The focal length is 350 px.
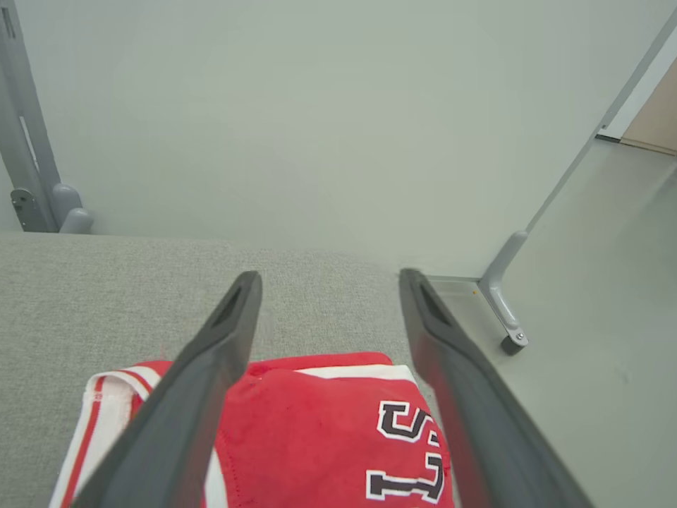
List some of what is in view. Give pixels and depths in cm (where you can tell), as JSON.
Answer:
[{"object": "garment", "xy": [318, 423]}, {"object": "pale wall", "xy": [304, 106], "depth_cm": 54.0}]

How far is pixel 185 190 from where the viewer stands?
1.941ft

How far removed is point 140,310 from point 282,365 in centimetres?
12.4

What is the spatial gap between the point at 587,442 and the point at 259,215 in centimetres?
102.9

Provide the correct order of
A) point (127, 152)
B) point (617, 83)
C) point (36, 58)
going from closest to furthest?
point (36, 58) < point (127, 152) < point (617, 83)

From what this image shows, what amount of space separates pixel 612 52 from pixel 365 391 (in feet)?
2.39

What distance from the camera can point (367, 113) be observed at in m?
0.57

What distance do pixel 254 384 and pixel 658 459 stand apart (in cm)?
123.0

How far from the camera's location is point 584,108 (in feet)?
2.19

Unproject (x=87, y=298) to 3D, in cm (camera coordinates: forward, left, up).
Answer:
(26.1, 20.0, -3.6)

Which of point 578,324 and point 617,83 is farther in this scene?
point 578,324

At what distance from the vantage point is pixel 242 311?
9.1 cm

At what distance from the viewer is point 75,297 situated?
25.8 centimetres

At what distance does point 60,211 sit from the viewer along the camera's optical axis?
561mm

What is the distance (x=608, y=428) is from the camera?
0.96m

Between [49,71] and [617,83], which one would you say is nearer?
[49,71]

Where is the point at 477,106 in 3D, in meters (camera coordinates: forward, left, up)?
(0.611, -0.240, 0.255)

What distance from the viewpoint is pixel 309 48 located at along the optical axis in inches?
19.19
